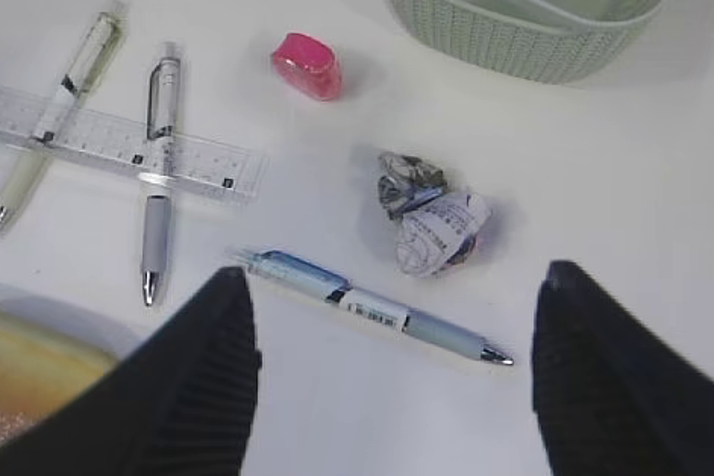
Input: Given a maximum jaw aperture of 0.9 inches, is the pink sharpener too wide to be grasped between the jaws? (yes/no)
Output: Yes.
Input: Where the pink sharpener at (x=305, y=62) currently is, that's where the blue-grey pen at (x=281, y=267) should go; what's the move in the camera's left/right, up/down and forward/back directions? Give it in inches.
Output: right: 0.4; up: 4.1; forward: 0.7
